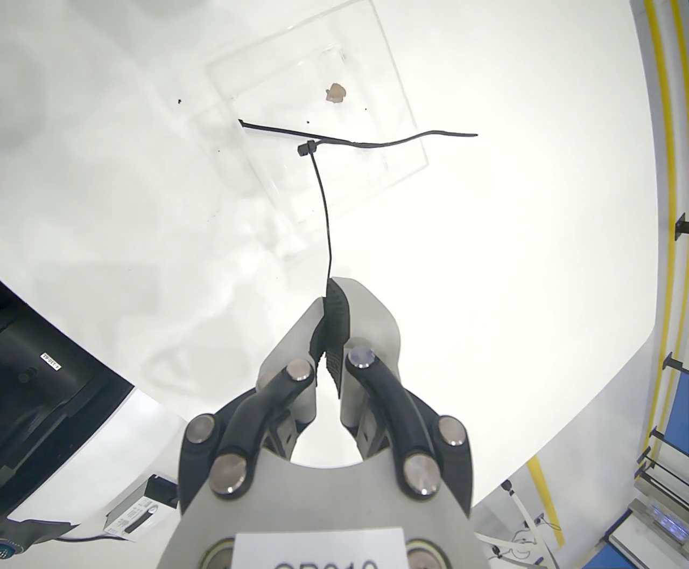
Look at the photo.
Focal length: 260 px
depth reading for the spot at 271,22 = 15.8 cm
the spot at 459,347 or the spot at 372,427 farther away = the spot at 459,347
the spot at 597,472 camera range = 247.1 cm
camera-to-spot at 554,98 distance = 24.5 cm
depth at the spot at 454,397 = 30.3 cm
